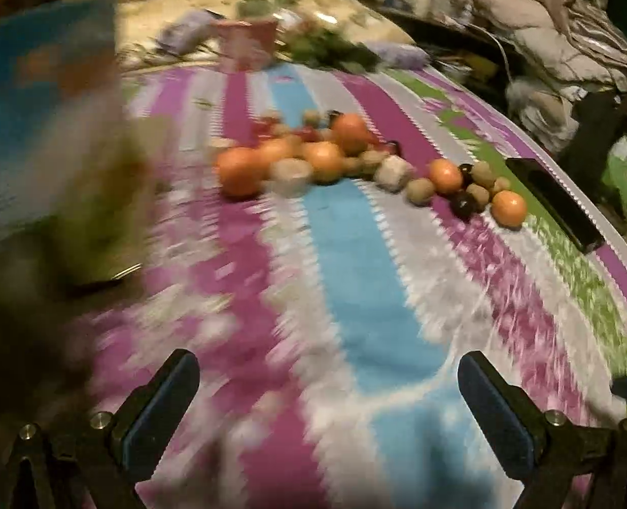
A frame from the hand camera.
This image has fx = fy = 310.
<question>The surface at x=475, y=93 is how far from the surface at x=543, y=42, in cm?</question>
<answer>Looks like 41.7cm.</answer>
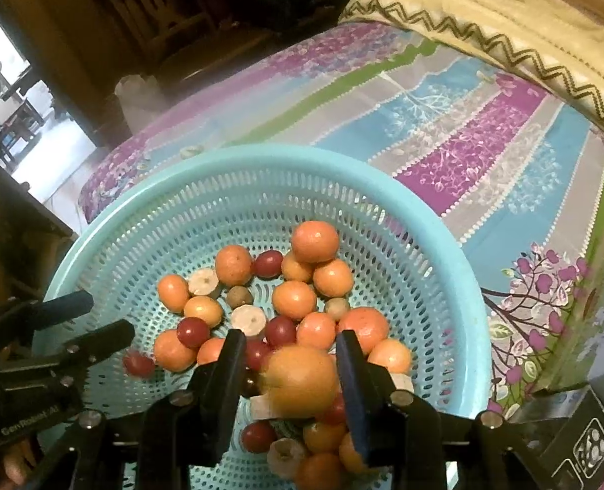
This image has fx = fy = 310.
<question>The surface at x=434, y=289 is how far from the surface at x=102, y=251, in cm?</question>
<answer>Looks like 28.4cm.</answer>
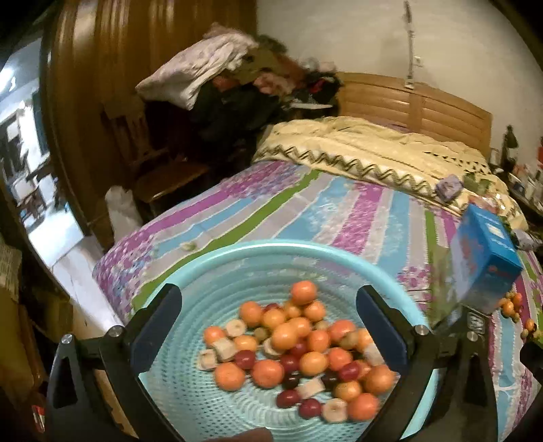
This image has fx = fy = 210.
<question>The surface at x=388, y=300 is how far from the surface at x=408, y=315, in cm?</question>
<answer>Looks like 4.0cm.</answer>
